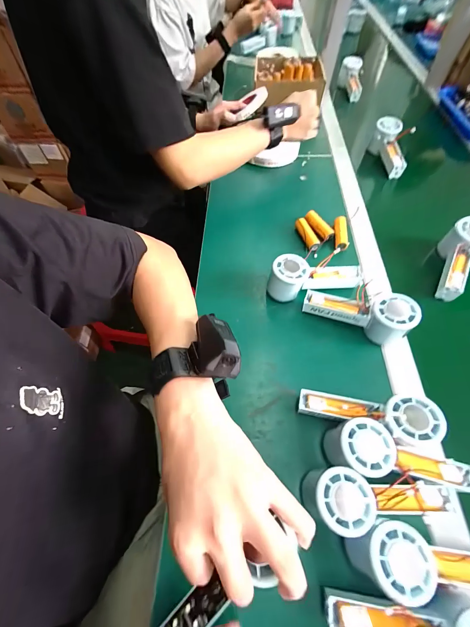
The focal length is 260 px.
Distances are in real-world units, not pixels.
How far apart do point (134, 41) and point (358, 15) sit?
1.42 meters

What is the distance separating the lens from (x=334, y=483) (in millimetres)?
259

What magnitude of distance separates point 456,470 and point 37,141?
1.76m

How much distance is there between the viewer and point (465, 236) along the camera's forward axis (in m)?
0.45

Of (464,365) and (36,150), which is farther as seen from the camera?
(36,150)

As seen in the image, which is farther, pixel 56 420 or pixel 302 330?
pixel 302 330

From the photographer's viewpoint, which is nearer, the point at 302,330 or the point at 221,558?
the point at 221,558

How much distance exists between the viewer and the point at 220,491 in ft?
0.55

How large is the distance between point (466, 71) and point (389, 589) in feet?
4.08

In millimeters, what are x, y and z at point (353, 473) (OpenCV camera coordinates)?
(123, 169, 267)

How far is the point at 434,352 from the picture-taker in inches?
37.48

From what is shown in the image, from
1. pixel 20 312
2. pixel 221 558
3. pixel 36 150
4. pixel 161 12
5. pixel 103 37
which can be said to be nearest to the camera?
pixel 221 558

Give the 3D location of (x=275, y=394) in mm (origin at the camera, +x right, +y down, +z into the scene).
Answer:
(57, 117, 362)

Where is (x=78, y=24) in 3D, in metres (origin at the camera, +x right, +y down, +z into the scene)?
(-0.236, -0.428, 0.401)

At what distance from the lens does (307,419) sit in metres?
0.34

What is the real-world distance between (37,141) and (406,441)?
1.71m

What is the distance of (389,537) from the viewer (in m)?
0.23

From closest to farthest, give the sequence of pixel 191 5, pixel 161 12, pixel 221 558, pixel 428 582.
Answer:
pixel 221 558 < pixel 428 582 < pixel 161 12 < pixel 191 5

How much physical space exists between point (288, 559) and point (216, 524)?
57mm

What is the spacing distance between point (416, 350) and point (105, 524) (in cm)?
108.9

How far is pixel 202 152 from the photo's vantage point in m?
0.43

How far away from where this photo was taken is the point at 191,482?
0.17 metres

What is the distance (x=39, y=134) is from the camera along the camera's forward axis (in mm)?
1170
